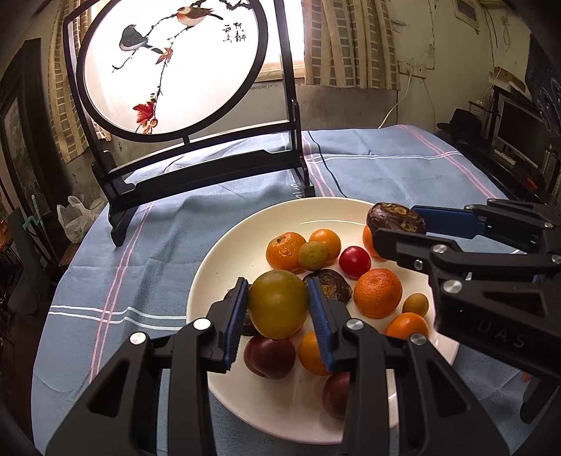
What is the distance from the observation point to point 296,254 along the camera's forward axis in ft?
0.668

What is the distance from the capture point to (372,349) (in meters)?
0.062

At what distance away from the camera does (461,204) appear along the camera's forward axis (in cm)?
27.0

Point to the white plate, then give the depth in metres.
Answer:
(210, 281), 0.203 metres

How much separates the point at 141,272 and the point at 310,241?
21.6 centimetres

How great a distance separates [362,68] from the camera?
633 millimetres

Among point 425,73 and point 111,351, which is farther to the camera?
point 425,73

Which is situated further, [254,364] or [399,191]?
[399,191]

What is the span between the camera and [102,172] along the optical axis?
0.274m

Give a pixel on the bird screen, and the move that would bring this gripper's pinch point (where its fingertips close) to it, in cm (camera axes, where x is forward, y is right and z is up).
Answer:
(171, 66), offset (8.1, -15.0, 26.7)

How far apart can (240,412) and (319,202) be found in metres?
0.236

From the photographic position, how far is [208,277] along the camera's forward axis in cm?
20.3

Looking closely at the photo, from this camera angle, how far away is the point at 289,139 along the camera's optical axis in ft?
1.102

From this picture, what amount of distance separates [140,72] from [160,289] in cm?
30.6

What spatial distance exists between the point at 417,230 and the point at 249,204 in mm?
264

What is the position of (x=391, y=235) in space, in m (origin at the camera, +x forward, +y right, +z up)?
(0.107, 0.063, -0.003)

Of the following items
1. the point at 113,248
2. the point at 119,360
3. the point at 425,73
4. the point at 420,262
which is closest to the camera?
the point at 119,360

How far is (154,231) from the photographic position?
1.006 feet

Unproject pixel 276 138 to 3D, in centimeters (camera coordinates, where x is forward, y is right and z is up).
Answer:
(49.4, -0.3, 22.5)
